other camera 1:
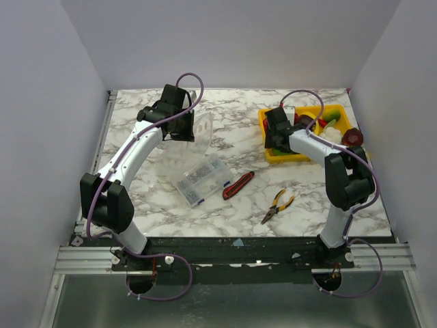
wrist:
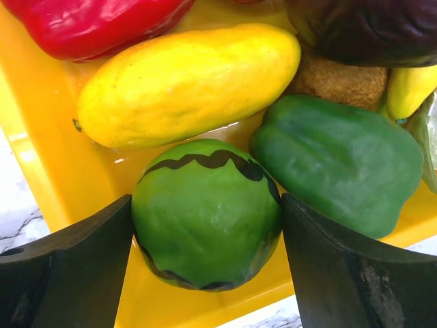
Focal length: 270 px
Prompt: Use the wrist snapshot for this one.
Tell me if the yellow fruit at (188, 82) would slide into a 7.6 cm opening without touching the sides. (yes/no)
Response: Yes

